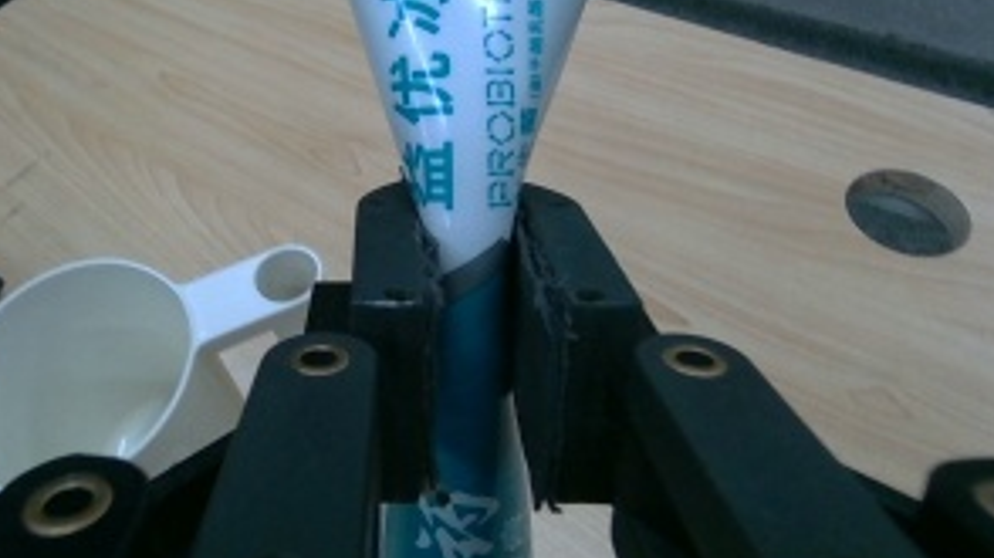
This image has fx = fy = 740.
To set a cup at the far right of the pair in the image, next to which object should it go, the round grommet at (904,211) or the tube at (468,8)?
The round grommet
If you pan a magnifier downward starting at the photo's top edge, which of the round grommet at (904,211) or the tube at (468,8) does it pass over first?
The tube
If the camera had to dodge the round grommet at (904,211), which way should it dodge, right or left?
Left
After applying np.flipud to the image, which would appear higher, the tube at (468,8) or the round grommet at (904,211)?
The round grommet
